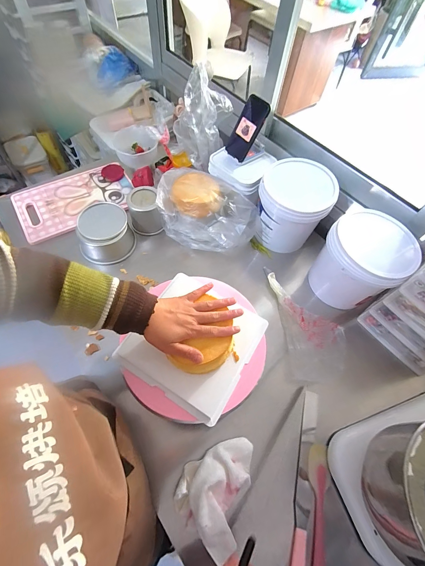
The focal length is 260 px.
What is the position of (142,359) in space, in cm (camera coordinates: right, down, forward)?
(-13.3, 14.6, 49.9)

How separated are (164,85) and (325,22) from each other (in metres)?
1.681

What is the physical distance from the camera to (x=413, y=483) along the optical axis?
38.6cm

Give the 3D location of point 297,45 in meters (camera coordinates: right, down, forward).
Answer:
(0.604, -1.686, 1.862)

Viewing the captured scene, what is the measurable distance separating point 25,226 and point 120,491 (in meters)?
0.772

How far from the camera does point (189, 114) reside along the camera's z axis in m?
0.732

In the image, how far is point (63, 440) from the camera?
0.884 ft

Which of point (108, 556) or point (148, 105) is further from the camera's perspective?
point (148, 105)

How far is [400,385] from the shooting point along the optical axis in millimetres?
806

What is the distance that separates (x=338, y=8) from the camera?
1933 millimetres

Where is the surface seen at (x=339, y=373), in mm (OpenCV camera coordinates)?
(299, 212, 617)

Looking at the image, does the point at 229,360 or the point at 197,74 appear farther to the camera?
the point at 197,74

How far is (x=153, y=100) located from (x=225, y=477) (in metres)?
1.342

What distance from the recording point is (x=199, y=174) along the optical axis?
0.765 metres

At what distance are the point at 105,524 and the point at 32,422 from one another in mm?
117

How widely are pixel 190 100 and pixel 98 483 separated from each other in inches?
32.00

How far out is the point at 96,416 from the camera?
34.7 cm

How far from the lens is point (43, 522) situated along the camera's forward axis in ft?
0.726

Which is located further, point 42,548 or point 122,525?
point 122,525

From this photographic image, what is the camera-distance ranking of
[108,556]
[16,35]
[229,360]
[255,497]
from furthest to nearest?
1. [16,35]
2. [255,497]
3. [229,360]
4. [108,556]

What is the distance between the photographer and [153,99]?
112.6cm

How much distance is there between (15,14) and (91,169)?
1040mm

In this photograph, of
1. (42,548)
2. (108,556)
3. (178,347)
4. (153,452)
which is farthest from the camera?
(153,452)
